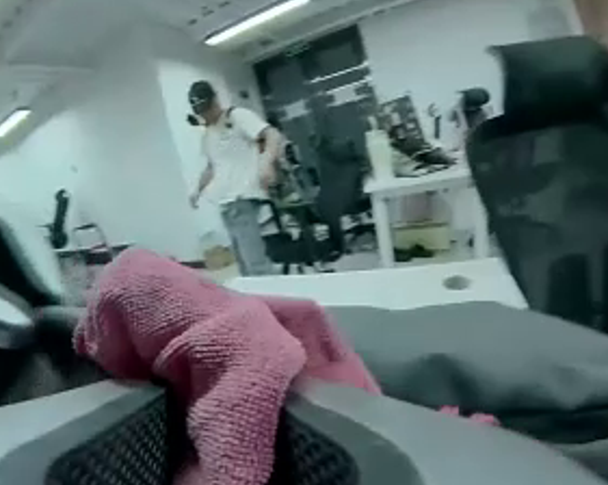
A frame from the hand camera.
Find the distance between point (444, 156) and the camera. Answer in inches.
69.9 inches
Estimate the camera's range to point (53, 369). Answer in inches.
5.4 inches
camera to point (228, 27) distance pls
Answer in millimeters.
3089 millimeters
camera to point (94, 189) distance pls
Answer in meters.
3.766 meters
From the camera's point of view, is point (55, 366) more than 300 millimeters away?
no
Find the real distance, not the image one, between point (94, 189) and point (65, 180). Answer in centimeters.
65.6 centimeters
